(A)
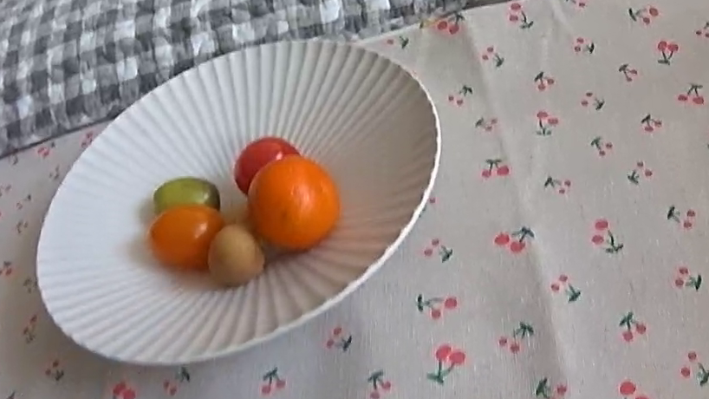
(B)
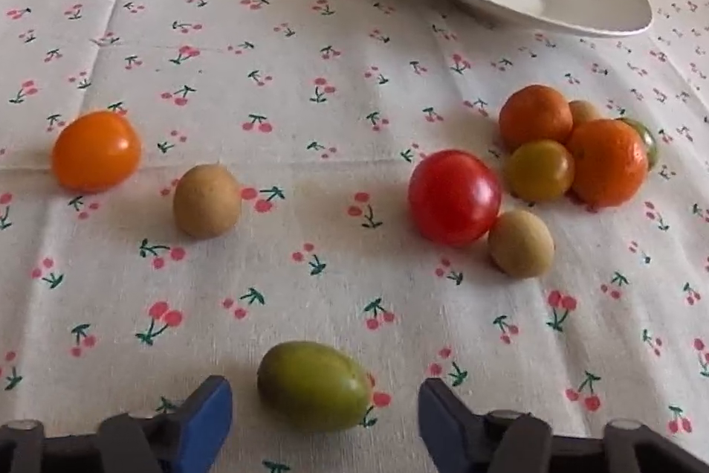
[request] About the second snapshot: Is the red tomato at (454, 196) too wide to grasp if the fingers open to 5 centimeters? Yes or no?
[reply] no
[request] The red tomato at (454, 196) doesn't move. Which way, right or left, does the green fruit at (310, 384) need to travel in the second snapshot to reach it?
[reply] right
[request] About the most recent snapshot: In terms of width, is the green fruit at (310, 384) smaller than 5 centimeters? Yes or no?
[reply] yes
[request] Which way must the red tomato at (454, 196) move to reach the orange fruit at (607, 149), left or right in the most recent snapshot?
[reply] right
